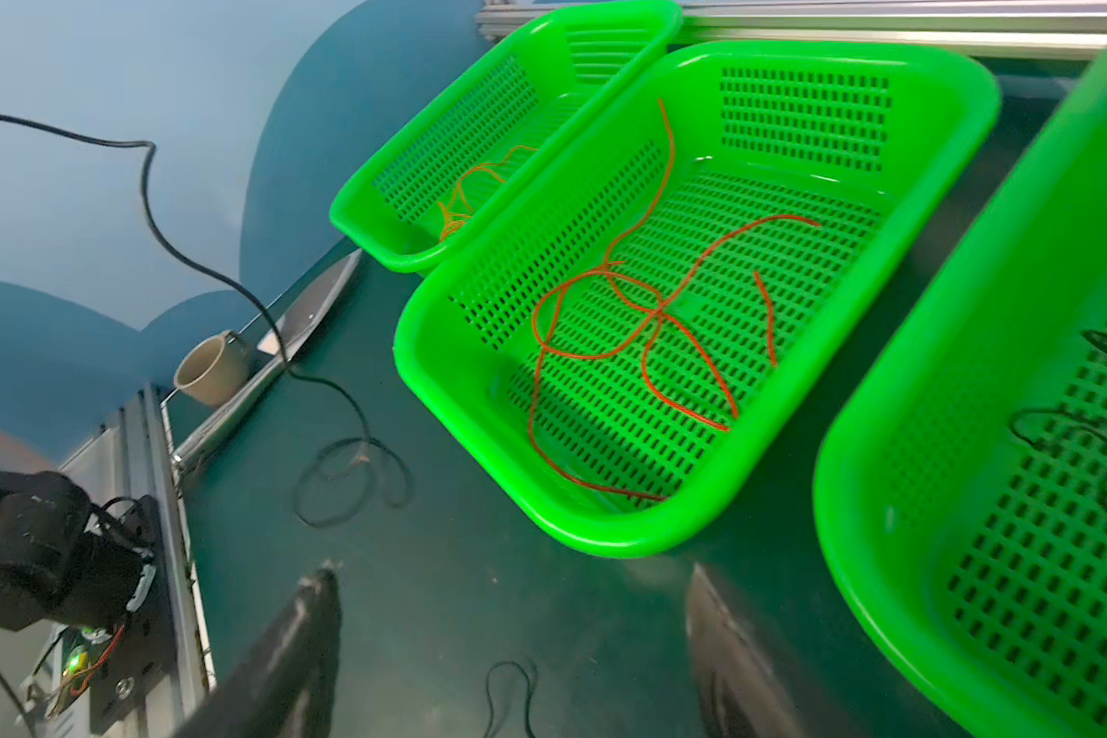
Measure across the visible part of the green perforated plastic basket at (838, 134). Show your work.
Physical size ≈ 38.1 cm
Opposite edges: (492, 473), (936, 50)
Apparent size = sqrt((936 - 492)^2 + (473 - 50)^2) = 613 px
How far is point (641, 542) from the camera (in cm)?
23.3
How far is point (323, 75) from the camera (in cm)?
73.1
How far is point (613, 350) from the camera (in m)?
0.423
